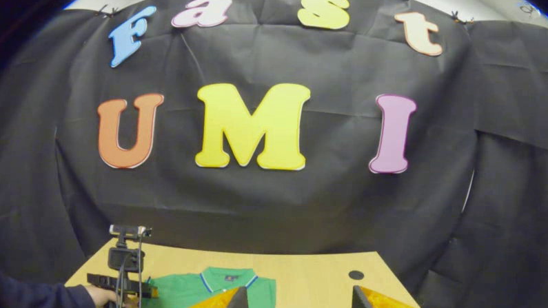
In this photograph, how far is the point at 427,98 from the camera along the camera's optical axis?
0.665 metres

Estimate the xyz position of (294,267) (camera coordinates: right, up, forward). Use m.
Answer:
(0.064, -0.429, 0.650)

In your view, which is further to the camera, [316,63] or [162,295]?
[316,63]

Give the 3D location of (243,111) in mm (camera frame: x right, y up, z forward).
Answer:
(-98, 156, 697)

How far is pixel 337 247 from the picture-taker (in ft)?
2.408

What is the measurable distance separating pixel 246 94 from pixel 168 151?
33.7 cm

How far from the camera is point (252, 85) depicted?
69.8cm

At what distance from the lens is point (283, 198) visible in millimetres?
696

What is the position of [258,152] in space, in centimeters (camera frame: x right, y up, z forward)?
(-4.8, 0.6, 69.8)

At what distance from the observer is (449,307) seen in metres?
0.496

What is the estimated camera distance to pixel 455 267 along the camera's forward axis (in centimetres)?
57.9

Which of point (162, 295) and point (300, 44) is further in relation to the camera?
point (300, 44)

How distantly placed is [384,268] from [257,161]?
61.9 cm

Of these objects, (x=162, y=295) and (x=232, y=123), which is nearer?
(x=162, y=295)

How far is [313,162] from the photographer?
692mm

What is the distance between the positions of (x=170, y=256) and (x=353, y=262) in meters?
0.680

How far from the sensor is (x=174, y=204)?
0.699m

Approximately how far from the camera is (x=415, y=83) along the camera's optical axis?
0.669 metres

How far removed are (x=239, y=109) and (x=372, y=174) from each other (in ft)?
1.646

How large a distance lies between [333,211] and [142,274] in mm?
702

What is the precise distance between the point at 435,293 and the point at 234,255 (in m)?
0.952
